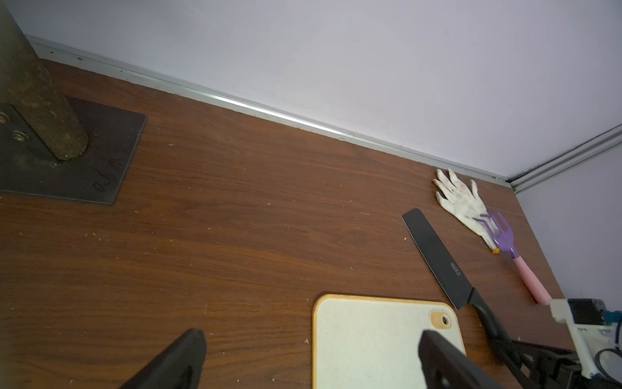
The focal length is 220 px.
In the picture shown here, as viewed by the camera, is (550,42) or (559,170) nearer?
(550,42)

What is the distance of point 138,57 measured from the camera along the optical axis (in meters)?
0.36

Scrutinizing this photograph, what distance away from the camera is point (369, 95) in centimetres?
42.7

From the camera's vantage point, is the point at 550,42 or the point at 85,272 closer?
the point at 85,272

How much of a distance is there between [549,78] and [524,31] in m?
0.14

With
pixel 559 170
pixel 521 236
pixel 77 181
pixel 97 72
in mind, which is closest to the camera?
pixel 77 181

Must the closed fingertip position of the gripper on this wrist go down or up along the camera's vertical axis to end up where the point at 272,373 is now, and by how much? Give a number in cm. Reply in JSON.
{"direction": "down", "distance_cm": 12.7}

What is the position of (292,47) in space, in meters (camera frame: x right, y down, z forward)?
(-0.031, -0.244, 0.352)

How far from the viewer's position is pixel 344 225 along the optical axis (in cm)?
37.5

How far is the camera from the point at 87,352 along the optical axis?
0.21 meters

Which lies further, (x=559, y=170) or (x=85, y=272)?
(x=559, y=170)

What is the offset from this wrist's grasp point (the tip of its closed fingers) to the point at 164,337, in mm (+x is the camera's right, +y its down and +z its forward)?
(-158, 78, 137)

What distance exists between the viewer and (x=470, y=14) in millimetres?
322

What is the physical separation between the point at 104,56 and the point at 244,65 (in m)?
0.22

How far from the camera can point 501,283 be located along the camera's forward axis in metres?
0.44

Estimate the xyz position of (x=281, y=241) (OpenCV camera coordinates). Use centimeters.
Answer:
(-4.4, 4.6, 32.3)

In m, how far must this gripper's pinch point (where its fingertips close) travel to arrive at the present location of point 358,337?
0.24

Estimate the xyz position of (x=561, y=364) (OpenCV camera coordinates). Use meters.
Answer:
(0.333, 0.193, 0.287)

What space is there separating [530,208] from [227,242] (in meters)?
0.94

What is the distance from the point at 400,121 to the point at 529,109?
281mm

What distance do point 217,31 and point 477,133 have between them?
578 mm

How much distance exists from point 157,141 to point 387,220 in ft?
1.32

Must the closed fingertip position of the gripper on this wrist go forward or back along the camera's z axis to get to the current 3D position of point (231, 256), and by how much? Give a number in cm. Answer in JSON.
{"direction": "forward", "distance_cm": 19.5}

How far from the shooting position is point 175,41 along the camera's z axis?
33.9 cm

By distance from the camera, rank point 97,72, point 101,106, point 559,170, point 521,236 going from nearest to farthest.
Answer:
point 101,106, point 97,72, point 521,236, point 559,170

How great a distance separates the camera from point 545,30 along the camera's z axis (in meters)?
0.35

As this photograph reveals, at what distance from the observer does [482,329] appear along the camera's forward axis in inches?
14.82
